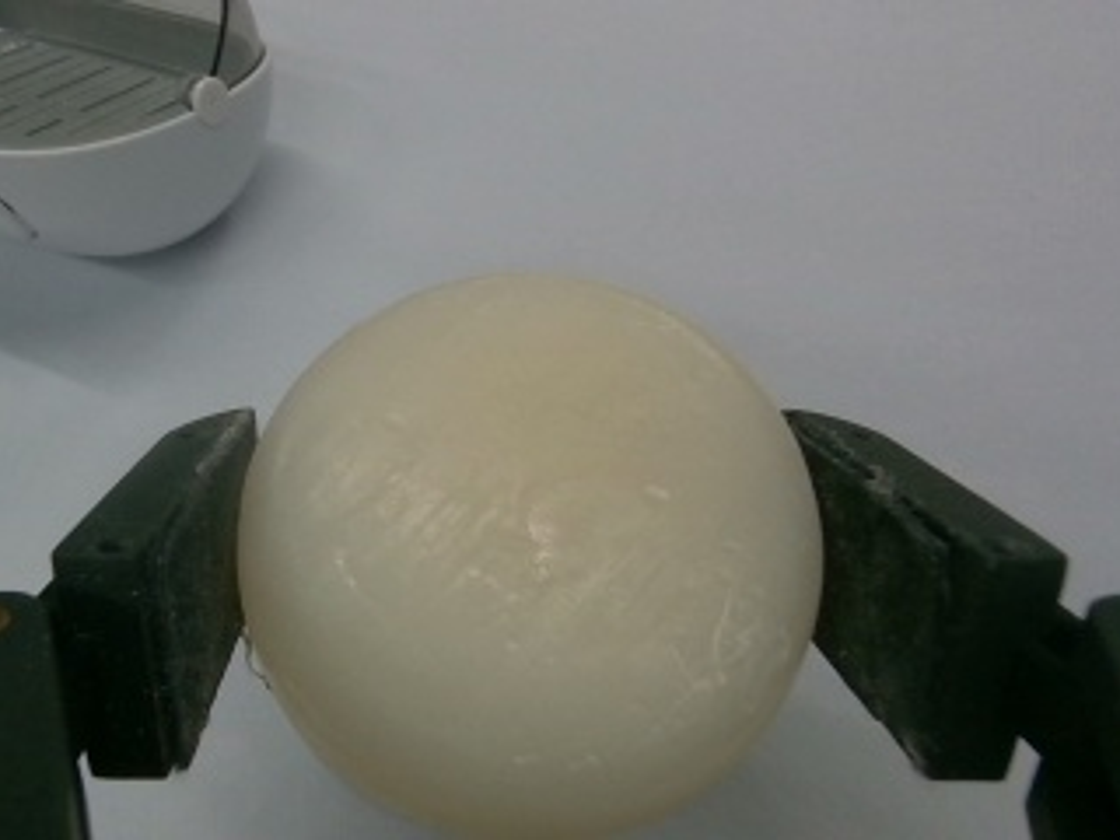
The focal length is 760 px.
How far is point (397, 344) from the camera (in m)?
0.087
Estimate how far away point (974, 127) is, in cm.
20.2
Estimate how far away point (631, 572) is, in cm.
7.4
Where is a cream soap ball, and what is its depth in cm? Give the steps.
Location: (530, 533)
Edges: (239, 556), (820, 556)
Apparent size = 820 − 239 = 581 px
True size ≈ 6.3 cm
Distance = focal length × true size / apparent size = 760 × 6.3 / 581 = 8.2 cm
